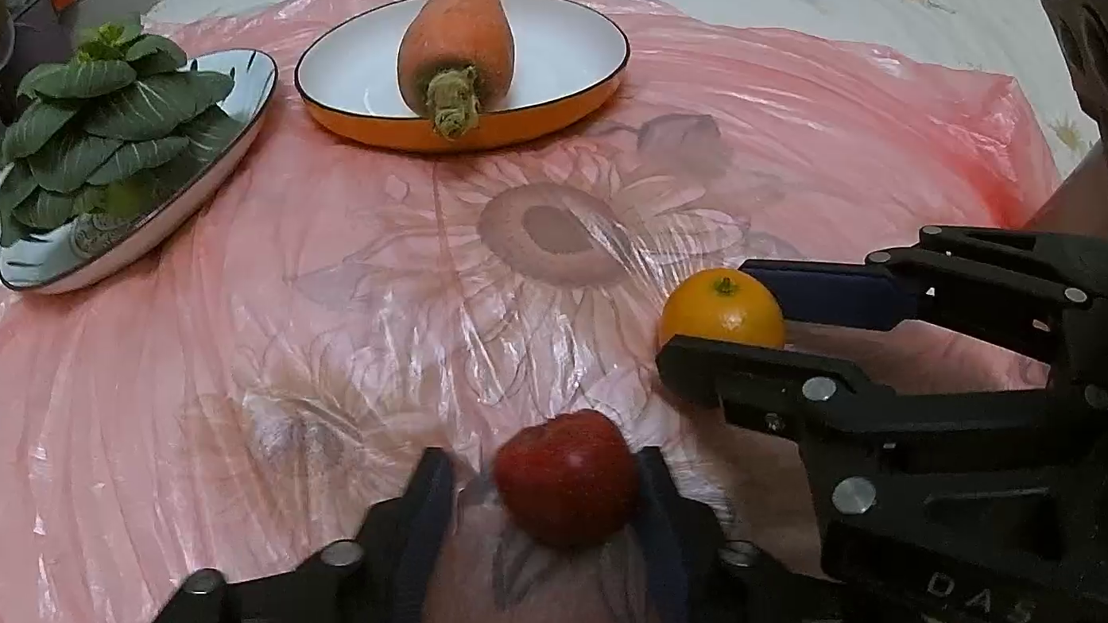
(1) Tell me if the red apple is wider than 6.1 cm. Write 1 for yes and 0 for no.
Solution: 0
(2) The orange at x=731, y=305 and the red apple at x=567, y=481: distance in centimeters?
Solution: roughly 6.0 cm
